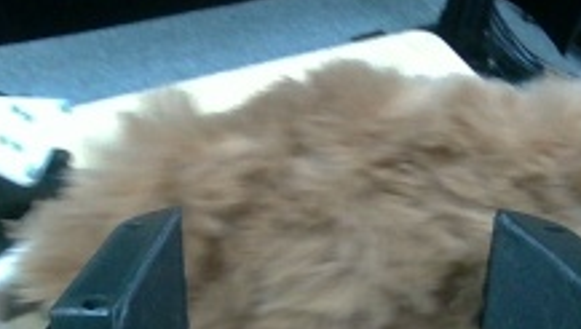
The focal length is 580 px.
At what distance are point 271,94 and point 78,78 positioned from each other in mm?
1408

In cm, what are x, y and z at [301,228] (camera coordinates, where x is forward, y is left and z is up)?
(10.9, -0.2, -1.2)

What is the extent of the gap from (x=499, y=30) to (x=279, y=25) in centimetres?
57.1

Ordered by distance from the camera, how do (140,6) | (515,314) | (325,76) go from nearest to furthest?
(515,314)
(325,76)
(140,6)

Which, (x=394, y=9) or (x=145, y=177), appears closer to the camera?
(x=145, y=177)

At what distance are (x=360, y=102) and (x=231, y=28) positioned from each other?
1.535 meters

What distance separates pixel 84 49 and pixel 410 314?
1539 millimetres

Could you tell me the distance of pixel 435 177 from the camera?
111mm

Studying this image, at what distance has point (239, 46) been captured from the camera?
5.116 ft

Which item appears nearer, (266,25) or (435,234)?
(435,234)

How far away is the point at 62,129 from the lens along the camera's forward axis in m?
0.298

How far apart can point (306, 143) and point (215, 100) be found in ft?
1.260

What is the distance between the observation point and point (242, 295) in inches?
4.18

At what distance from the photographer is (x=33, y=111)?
0.953ft

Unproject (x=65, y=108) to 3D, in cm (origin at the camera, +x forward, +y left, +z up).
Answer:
(30.6, 11.8, 2.9)

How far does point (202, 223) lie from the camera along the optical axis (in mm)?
111

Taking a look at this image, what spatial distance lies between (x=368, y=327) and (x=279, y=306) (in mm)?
16

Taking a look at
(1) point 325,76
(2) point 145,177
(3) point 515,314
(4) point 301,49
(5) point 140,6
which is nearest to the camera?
(3) point 515,314

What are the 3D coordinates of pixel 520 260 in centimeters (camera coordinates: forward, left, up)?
(8.2, -3.2, -1.4)

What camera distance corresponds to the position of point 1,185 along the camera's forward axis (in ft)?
0.939

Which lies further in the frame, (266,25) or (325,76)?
(266,25)

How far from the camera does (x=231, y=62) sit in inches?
59.58

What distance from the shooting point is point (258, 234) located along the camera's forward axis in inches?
4.35
